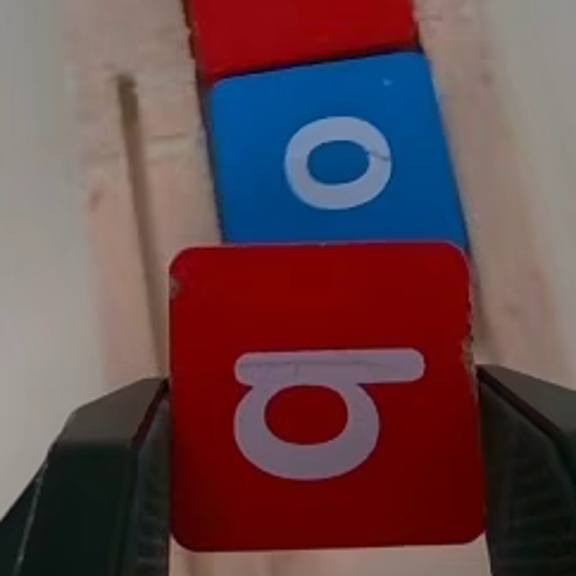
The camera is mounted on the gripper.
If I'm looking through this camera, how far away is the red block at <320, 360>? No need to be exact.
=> Estimated at 10 cm.
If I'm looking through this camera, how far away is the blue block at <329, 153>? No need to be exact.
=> Estimated at 13 cm.
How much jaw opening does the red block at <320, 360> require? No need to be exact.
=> Just about 3 cm.
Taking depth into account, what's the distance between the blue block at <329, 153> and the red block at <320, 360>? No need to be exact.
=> My estimate is 5 cm.
